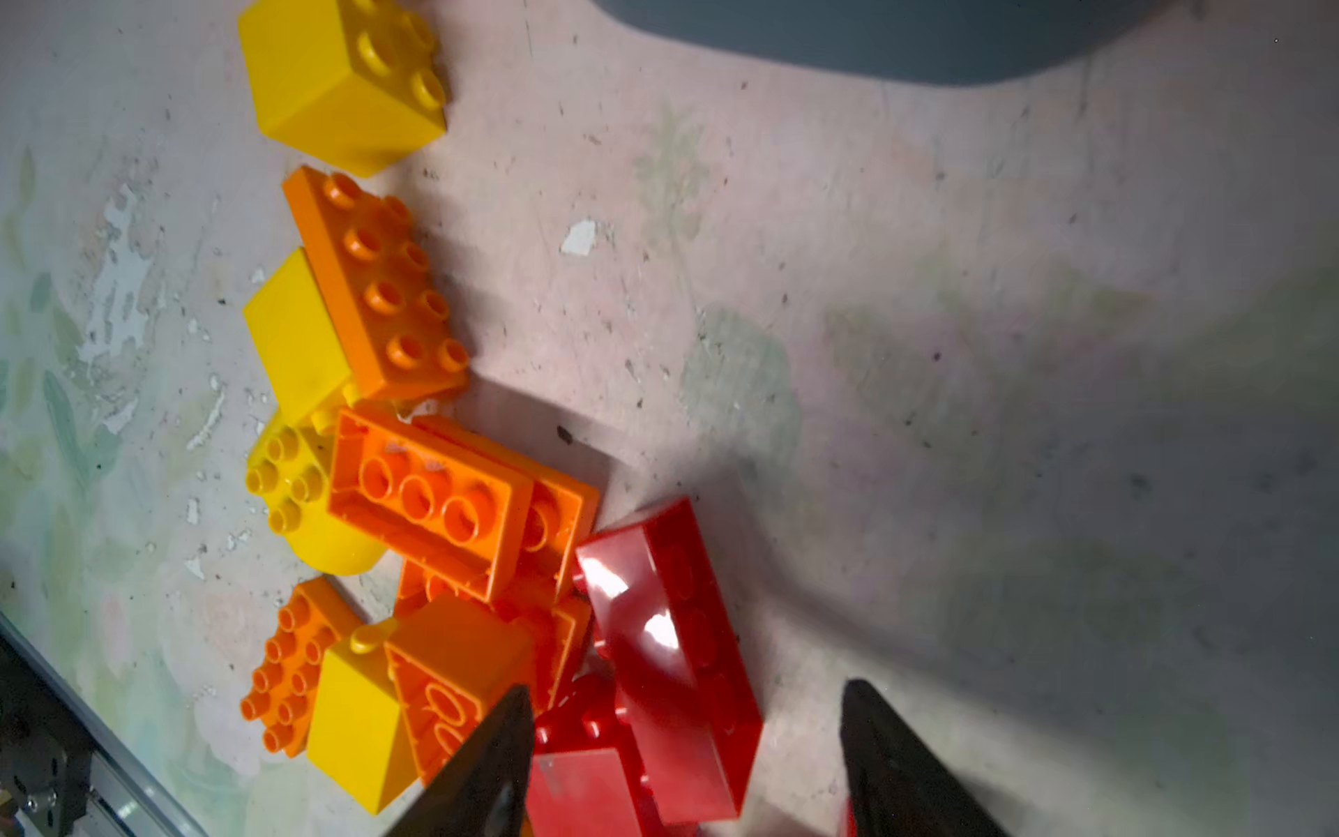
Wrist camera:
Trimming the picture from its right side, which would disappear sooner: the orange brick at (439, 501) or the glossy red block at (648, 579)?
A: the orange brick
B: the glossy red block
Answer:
B
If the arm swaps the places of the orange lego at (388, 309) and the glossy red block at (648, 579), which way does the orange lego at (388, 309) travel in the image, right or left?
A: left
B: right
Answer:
B
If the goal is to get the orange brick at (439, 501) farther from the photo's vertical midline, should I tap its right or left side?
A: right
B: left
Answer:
A
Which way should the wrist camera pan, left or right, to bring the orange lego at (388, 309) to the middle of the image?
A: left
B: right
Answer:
A
